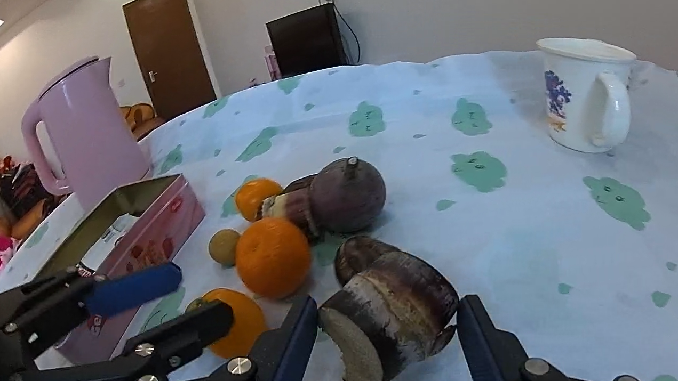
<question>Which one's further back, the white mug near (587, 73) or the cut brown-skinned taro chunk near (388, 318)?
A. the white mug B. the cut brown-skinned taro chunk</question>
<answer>A. the white mug</answer>
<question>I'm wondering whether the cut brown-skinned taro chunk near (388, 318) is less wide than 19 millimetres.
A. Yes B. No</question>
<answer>B. No</answer>
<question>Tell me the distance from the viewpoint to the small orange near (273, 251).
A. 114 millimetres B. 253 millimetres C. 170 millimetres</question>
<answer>C. 170 millimetres</answer>
